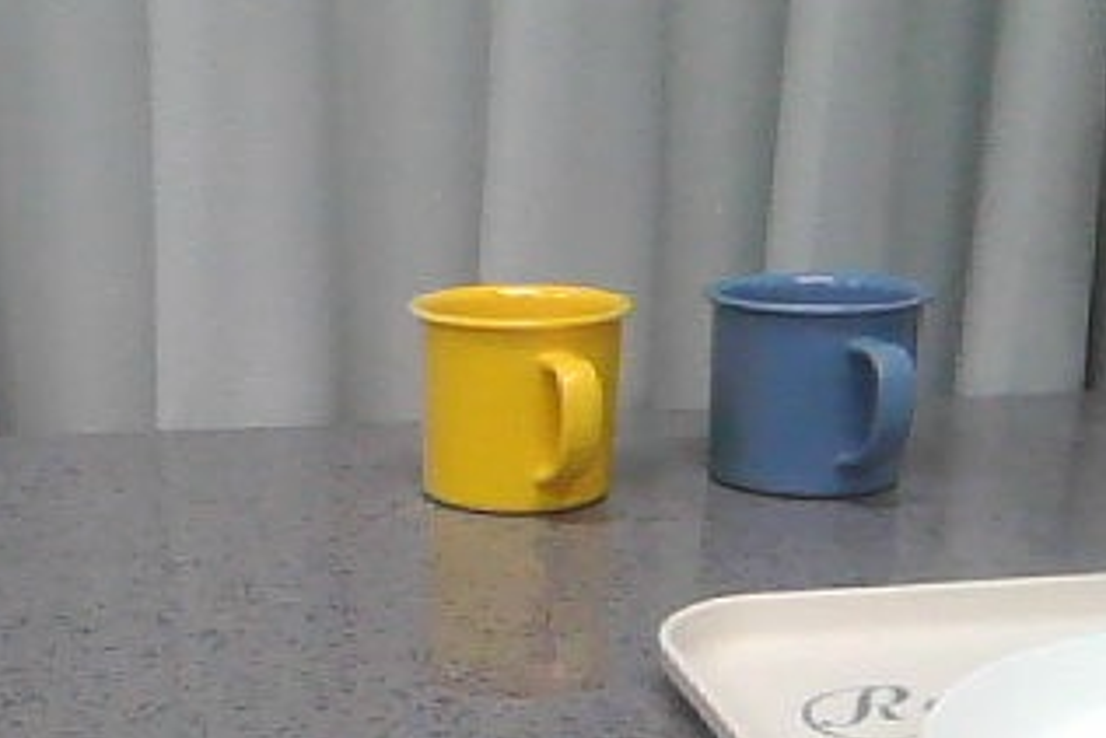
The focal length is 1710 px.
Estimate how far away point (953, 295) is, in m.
0.75
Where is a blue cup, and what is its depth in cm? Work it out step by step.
Pixel: (810, 348)
Endpoints: (712, 384), (915, 384)
Size in pixels = 915 - 712 = 203 px
True size ≈ 7.4 cm
Depth = focal length * true size / size in pixels = 1710 * 7.4 / 203 = 62.3 cm
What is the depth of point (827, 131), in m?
0.70
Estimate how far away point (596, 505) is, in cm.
60.5
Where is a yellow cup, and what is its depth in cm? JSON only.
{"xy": [523, 358], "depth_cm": 57.0}
